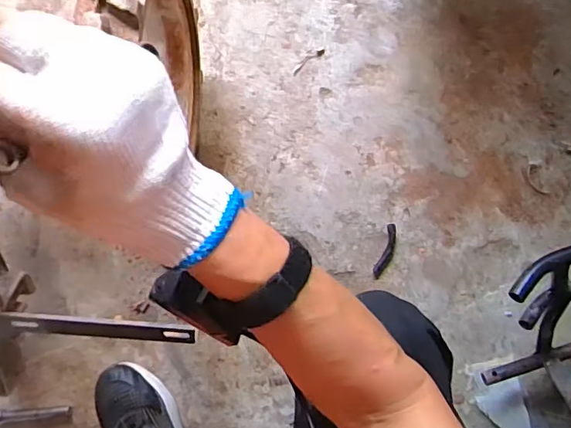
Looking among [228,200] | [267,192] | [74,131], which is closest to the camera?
[74,131]

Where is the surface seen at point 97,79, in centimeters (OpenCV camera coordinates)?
(-8.4, -6.1, 23.9)

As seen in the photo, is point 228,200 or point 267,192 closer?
point 228,200

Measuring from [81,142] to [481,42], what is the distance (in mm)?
923

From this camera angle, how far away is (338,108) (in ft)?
3.009

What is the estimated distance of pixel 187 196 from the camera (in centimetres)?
29.4

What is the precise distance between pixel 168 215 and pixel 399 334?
0.295 metres

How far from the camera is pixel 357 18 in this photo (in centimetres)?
90.9

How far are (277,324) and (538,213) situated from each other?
0.807 meters

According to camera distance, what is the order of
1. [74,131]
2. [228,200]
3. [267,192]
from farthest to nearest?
1. [267,192]
2. [228,200]
3. [74,131]

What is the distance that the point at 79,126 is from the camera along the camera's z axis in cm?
22.7

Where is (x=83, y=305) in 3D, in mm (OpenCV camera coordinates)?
(-344, 158, 891)

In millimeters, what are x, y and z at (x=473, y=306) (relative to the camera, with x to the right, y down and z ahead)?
(358, 176, 924)

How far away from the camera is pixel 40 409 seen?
868mm

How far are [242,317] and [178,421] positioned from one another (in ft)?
2.020

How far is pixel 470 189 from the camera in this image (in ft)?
3.077

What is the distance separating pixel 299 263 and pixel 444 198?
0.669 metres

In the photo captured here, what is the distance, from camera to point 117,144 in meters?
0.239

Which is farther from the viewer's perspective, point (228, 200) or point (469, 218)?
point (469, 218)

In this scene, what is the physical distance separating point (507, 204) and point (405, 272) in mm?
243

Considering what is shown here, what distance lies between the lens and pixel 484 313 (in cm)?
92.2

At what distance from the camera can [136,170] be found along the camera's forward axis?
0.834ft
